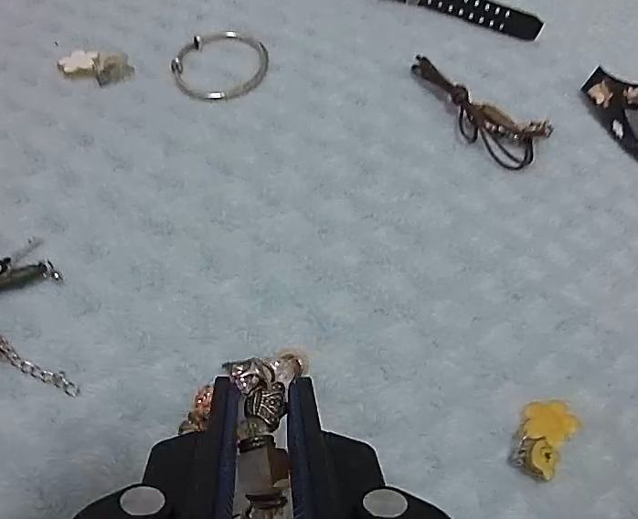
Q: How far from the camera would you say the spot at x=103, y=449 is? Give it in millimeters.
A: 146
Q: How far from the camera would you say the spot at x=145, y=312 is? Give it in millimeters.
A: 173
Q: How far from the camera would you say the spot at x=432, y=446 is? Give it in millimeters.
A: 166
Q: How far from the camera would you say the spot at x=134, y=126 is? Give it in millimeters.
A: 219
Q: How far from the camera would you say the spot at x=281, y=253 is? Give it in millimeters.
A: 196
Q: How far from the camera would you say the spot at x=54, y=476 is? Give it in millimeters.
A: 138
